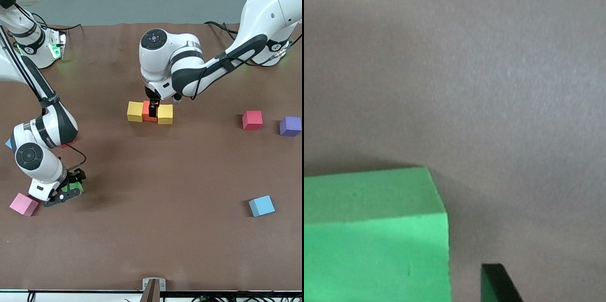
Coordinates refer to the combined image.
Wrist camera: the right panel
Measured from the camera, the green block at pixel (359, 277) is 14.2 cm away.
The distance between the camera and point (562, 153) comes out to 20.8 cm.
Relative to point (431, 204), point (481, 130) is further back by 4.8 cm.
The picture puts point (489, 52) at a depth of 19.3 cm.
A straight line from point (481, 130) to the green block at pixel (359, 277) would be 8.7 cm long.
